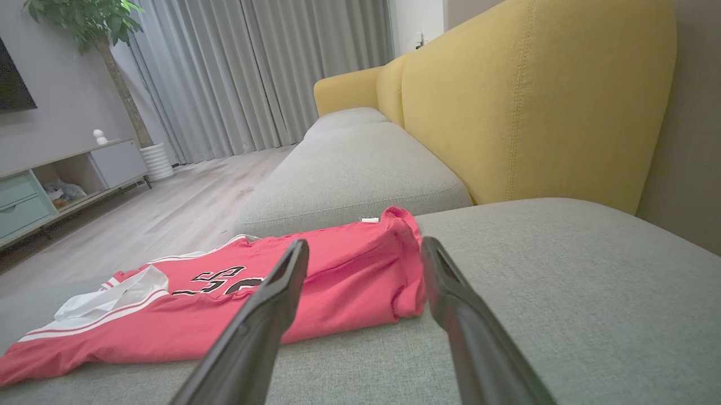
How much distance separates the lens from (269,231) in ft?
1.97

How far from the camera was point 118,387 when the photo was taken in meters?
0.21

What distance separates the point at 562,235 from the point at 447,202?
294 mm

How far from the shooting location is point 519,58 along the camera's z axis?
444 mm

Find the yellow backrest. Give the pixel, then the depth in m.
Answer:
[535, 113], 0.463 m

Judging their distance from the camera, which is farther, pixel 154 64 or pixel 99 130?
pixel 154 64

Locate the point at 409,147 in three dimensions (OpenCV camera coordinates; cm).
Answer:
(15.2, -24.6, 87.6)

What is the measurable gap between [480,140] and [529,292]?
424mm

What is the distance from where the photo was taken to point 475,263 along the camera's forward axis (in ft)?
0.93

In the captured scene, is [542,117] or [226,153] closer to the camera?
[542,117]

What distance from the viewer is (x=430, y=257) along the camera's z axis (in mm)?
97

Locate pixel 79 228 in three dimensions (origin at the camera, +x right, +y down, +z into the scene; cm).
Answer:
(-202.5, 2.8, 191.5)

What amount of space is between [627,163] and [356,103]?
8.088 feet

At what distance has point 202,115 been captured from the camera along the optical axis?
3.37 meters

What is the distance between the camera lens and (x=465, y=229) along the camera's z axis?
1.173ft

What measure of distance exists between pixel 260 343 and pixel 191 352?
0.673 feet

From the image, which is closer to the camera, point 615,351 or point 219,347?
point 219,347

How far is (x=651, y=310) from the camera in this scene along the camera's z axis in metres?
0.20
